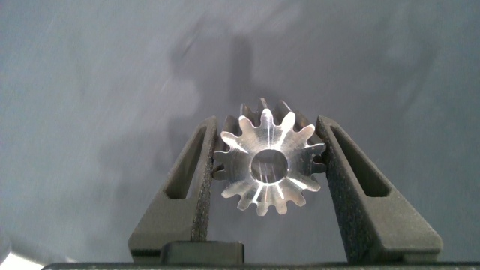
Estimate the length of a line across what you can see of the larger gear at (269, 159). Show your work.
Physical size: about 4.4 cm
Opposite edges: (256, 204), (287, 106)
Size in the image = sqrt((287 - 256)^2 + (204 - 106)^2) = 103 px
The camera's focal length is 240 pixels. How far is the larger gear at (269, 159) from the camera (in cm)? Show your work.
Distance = focal length * physical size / size in the image = 240 * 4.4 / 103 = 10.3 cm
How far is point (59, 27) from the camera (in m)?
0.17
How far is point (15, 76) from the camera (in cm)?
18.3
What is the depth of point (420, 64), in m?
0.20
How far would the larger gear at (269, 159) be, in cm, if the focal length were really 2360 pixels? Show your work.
Distance = focal length * physical size / size in the image = 2360 * 4.4 / 103 = 100.8 cm
